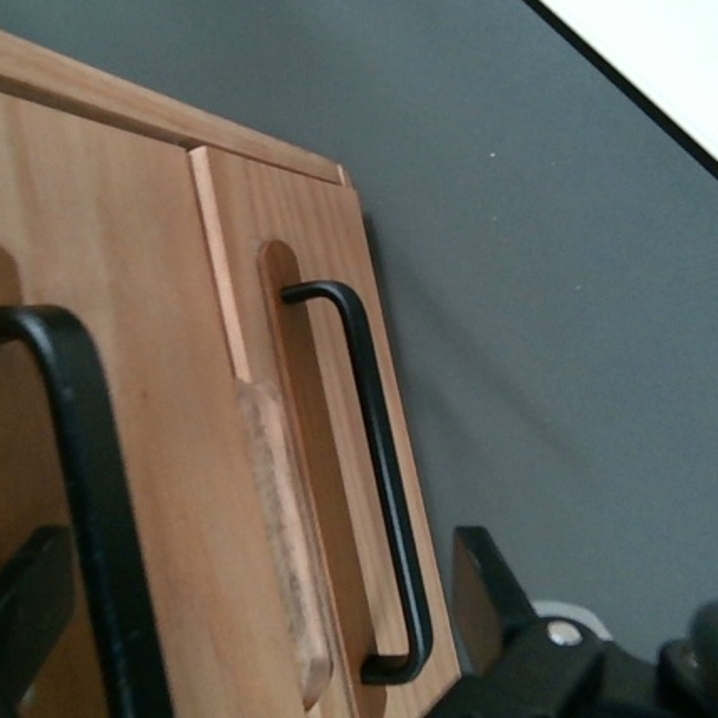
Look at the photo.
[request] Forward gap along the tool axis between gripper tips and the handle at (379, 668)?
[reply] It's 100 millimetres.
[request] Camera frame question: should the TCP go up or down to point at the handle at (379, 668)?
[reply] Shift down, then it points at the handle at (379, 668).
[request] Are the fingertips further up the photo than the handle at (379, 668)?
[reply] Yes.
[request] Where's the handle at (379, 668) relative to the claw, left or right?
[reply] It's right for the handle at (379, 668).
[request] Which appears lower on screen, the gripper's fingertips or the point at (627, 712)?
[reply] The point at (627, 712) is lower in the image.
